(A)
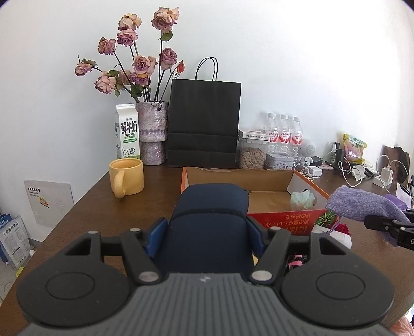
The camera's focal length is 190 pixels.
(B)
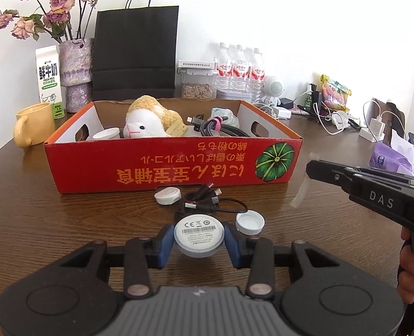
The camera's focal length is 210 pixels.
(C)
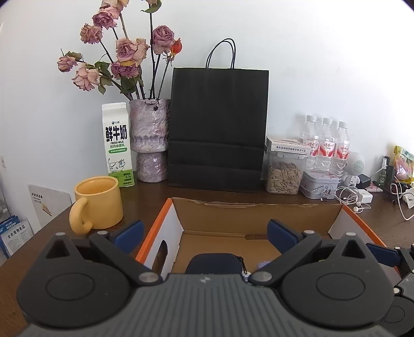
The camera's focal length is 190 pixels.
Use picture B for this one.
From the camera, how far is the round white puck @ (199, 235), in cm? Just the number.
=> 13.1
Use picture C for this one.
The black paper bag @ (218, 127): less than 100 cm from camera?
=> Yes
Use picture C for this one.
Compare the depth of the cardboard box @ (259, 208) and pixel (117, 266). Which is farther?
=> cardboard box @ (259, 208)
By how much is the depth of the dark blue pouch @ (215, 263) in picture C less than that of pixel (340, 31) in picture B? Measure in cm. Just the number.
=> 43.1
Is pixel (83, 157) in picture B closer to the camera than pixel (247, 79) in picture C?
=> Yes
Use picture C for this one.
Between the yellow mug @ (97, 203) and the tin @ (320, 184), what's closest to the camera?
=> yellow mug
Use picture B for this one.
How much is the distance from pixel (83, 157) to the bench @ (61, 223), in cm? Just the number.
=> 7.8
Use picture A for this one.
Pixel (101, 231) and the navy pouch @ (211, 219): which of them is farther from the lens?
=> pixel (101, 231)
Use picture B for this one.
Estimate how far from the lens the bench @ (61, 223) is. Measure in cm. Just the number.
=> 18.2
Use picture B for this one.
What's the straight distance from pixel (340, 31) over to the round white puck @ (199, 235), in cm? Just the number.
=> 106.7
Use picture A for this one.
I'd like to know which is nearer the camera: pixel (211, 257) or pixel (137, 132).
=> pixel (211, 257)
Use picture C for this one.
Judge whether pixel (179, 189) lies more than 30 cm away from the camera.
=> Yes
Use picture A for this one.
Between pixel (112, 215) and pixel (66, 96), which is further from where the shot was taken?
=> pixel (66, 96)
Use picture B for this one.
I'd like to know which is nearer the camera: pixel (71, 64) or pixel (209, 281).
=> pixel (209, 281)
